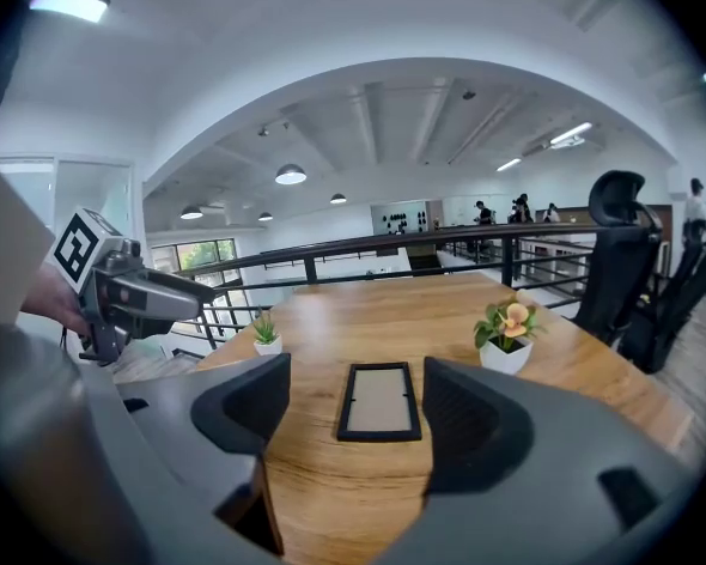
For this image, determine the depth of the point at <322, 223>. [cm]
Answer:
Approximately 594.9 cm
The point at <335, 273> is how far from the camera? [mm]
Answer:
Approximately 6152 mm
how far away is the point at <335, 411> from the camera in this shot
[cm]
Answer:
Approximately 25.6 cm
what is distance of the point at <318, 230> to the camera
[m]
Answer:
Approximately 6.030 m
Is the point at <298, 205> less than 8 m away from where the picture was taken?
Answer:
Yes
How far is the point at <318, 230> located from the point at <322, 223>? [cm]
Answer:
Approximately 27.9 cm
